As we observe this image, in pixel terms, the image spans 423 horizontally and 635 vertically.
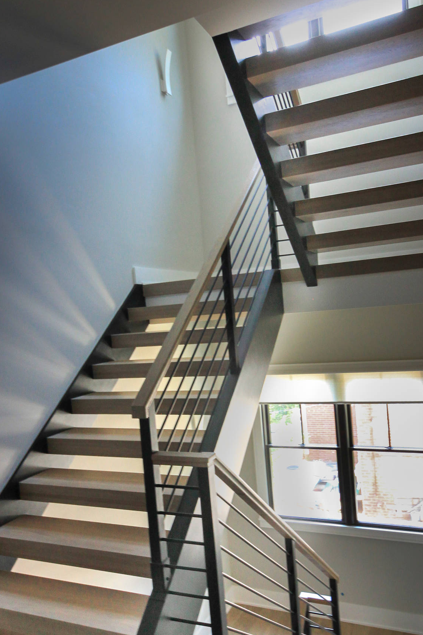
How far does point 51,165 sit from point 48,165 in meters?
0.03

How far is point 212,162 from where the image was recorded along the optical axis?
5344 mm

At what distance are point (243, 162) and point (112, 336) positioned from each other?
7.70 feet

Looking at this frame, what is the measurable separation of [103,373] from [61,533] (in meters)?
1.13

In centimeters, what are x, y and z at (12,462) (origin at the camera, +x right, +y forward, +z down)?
(-109, 299, 80)

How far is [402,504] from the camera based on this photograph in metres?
4.94

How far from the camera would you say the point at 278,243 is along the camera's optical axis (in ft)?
13.7

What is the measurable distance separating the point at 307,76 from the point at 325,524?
4.18m

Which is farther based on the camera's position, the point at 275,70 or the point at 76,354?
the point at 76,354

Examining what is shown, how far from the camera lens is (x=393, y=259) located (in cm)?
328

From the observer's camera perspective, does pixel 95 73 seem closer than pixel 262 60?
No

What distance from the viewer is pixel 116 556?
7.63 ft

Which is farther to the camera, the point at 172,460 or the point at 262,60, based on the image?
the point at 262,60

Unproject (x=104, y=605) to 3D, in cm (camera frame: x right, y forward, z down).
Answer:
(-46, 229, 122)

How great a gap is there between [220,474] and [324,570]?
1770mm

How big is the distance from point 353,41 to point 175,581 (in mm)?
2300

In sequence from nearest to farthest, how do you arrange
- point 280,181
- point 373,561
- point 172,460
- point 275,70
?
point 172,460, point 275,70, point 280,181, point 373,561

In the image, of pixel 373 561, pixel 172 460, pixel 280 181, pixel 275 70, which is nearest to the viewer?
pixel 172 460

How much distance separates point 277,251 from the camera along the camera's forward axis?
3599mm

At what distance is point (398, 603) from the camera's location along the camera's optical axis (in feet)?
15.7

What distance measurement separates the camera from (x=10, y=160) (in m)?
3.04

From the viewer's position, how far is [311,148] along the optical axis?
5.02m

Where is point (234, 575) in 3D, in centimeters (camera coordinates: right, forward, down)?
(24, 544, 262)
